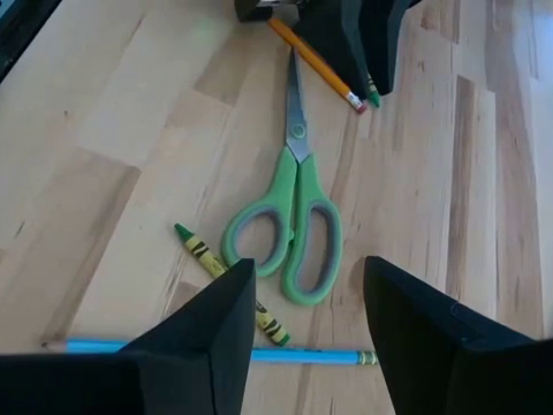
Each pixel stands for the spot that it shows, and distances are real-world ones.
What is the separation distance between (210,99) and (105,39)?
3.12 inches

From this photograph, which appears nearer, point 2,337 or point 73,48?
point 2,337

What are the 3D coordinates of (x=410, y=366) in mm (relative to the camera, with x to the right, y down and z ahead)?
(27, 32, 75)

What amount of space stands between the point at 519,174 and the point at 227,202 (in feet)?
0.86

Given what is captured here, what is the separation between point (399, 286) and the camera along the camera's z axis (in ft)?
0.27

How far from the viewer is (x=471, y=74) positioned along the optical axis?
0.36m

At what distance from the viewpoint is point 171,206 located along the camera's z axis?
223 mm

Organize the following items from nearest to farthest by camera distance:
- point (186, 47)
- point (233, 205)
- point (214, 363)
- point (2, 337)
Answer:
point (214, 363), point (2, 337), point (233, 205), point (186, 47)

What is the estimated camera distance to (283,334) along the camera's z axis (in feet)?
0.70

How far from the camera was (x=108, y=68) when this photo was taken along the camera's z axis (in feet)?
0.79

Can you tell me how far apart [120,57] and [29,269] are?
0.14 metres

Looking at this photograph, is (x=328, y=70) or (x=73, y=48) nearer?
(x=73, y=48)

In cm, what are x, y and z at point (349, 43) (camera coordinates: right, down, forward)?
(5.5, -12.4, 28.1)

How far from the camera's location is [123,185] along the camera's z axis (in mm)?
219

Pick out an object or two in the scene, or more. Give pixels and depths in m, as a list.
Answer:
- scissors (289, 231): 0.234 m
- orange pencil (319, 60): 0.296 m
- blue pencil (292, 356): 0.211 m

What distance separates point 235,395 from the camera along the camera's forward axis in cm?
7.8

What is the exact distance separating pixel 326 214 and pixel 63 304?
16.0 centimetres

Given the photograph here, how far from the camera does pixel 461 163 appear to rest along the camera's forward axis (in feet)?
1.02
